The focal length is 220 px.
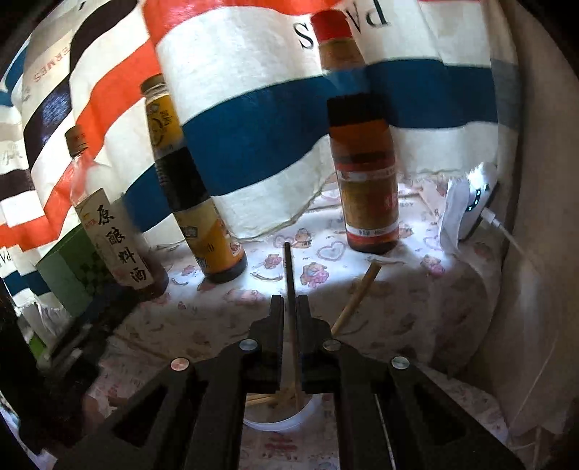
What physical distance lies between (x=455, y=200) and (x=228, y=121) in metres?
0.225

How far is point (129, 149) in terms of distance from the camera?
7.51 inches

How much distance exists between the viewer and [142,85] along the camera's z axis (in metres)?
0.142

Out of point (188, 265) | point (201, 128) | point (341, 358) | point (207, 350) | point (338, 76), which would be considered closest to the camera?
point (341, 358)

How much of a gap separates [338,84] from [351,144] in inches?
2.33

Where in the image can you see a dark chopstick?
(288, 267)

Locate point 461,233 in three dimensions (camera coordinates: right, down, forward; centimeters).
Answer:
(18.7, -1.1, 18.8)

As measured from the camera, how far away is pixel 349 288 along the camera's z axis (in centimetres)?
20.6

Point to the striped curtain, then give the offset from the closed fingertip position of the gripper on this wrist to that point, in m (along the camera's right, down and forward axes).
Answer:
[253, 126], offset (-0.026, -0.117, 0.006)

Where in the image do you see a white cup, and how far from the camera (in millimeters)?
(289, 419), 142 millimeters

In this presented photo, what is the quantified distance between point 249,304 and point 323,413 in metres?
0.168

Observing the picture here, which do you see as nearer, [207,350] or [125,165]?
[125,165]

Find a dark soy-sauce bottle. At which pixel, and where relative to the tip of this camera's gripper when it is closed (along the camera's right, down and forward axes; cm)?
[191,188], offset (-9.6, -9.0, 6.7)

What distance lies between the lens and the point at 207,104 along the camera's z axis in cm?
12.2

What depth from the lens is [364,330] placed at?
232 mm

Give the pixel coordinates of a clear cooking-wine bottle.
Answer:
(108, 216)

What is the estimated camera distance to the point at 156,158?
0.181 m

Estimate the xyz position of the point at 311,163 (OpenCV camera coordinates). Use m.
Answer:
(0.019, -0.070, 0.183)

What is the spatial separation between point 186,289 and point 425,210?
32.9 cm

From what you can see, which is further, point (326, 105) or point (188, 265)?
point (188, 265)

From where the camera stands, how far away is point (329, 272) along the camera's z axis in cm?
22.2

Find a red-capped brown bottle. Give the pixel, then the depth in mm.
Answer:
(366, 159), 182 mm

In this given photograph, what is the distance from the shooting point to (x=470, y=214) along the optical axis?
0.593 feet
